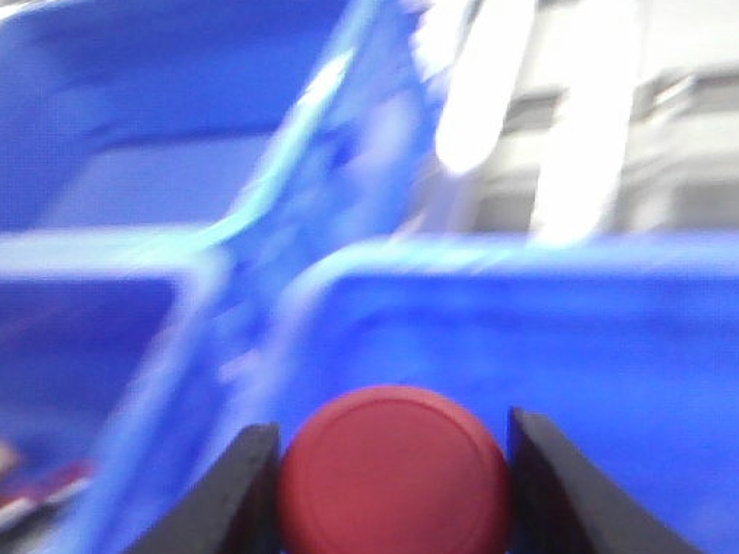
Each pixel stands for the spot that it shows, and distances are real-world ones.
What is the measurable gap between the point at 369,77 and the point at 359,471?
0.39 meters

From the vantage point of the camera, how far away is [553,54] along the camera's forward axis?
71.5 centimetres

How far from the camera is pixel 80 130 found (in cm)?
77.4

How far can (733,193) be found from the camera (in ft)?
1.69

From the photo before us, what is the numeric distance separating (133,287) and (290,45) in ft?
1.11

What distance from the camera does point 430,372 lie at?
349 millimetres

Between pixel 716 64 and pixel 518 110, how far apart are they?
19.2cm

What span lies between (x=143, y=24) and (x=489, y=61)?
12.49 inches

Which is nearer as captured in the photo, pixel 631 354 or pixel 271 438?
pixel 271 438

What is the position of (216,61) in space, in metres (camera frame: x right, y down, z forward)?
(-0.142, -0.199, 0.670)

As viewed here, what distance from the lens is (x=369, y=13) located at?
0.47 meters

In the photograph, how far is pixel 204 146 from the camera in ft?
2.46

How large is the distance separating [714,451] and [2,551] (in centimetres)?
40.4

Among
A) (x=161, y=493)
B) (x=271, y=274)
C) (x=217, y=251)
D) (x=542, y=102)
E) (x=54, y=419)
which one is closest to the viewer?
(x=161, y=493)

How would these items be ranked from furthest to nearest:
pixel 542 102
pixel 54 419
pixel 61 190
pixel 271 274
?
pixel 61 190, pixel 542 102, pixel 54 419, pixel 271 274

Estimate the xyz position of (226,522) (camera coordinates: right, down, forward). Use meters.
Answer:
(-0.016, 0.028, 0.083)

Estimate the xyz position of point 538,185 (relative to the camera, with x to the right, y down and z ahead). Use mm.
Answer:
(131, -71, 556)

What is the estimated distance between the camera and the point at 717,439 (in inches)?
12.88

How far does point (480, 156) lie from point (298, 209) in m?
0.23

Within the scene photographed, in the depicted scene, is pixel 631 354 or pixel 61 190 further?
pixel 61 190

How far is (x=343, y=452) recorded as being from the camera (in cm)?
11.5

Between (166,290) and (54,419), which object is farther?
(54,419)

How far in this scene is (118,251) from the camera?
377 mm
